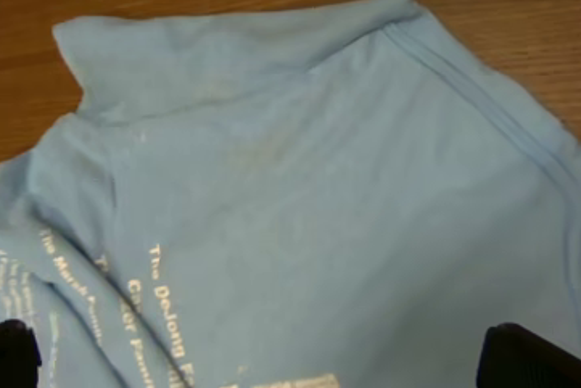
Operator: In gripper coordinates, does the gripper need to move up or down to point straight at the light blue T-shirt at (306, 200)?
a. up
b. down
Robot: b
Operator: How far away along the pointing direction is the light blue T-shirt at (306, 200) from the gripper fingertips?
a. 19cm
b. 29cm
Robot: a
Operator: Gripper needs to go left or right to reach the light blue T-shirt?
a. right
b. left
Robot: a
